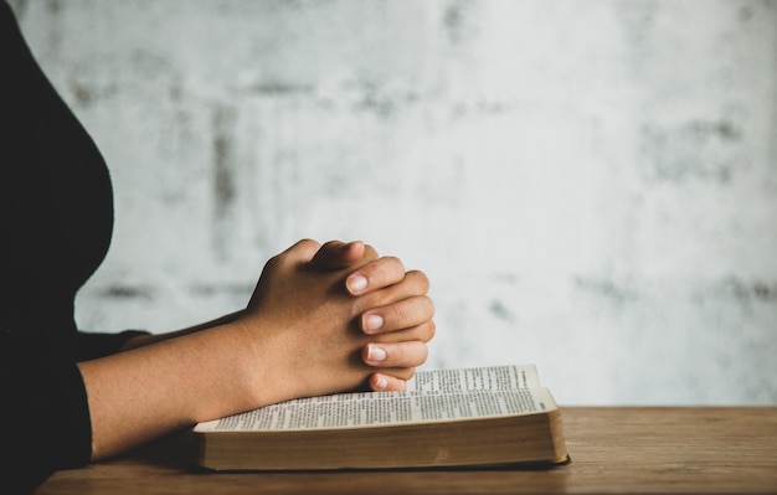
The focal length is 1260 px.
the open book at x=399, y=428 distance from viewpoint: 706 mm
